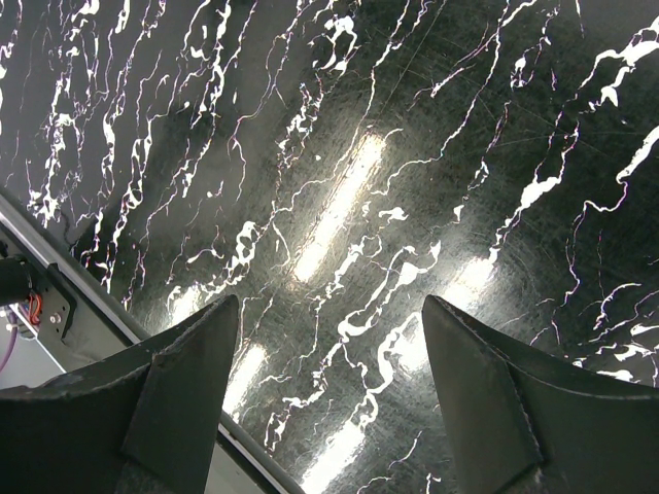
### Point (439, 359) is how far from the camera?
12.9 centimeters

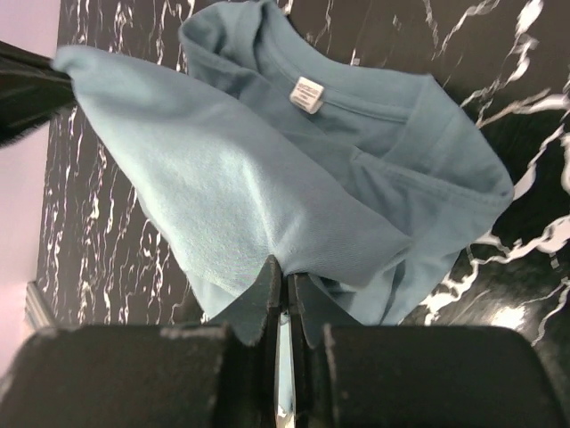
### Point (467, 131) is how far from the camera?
18.7 centimeters

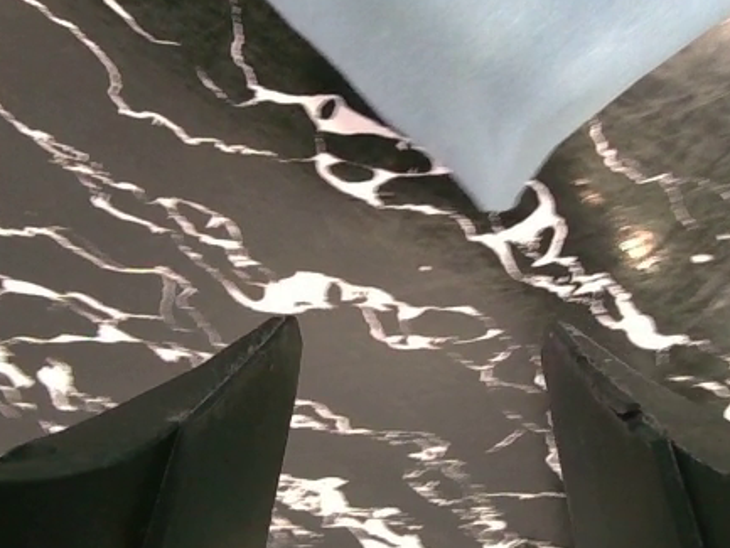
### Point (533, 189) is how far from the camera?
19.1 centimeters

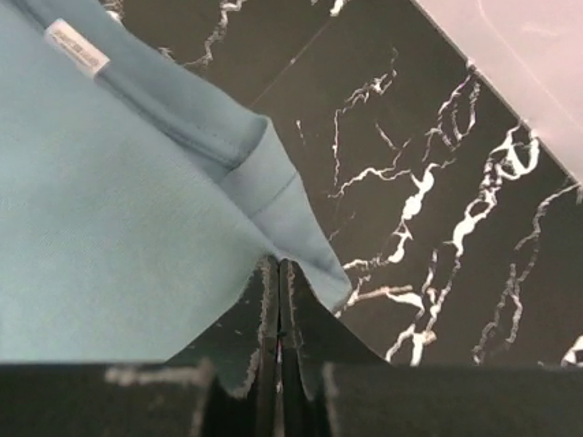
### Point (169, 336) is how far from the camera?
18.9 centimeters

